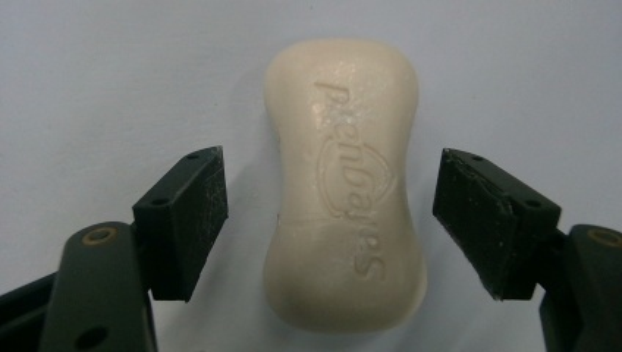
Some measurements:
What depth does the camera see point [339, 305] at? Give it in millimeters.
88

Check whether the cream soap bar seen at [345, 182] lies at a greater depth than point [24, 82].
no

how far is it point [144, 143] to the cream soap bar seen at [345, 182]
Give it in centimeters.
7.9

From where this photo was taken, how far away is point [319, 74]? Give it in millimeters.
91

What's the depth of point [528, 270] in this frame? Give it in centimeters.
7.2

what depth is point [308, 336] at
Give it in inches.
4.6

